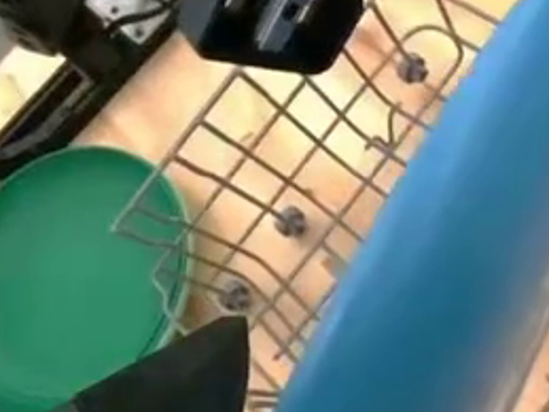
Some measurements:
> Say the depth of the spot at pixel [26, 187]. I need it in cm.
Around 70.4cm.
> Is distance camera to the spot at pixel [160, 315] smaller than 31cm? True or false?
False.
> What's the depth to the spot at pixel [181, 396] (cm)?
Looks like 8.0cm.
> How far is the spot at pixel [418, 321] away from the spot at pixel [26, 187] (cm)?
Looks like 66.5cm.
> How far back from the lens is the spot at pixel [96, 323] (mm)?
Its depth is about 637mm.
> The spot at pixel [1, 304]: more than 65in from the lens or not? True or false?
False.
